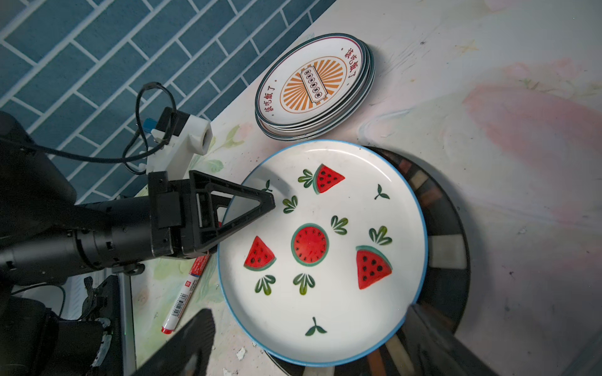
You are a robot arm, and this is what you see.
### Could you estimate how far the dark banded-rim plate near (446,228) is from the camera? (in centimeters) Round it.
18 cm

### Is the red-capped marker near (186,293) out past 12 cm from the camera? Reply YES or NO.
YES

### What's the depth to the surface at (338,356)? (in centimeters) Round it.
17 cm

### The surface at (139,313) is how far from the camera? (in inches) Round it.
13 in

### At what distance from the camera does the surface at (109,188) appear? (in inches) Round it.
19 in

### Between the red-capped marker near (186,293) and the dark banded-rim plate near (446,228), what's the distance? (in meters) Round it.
0.31 m

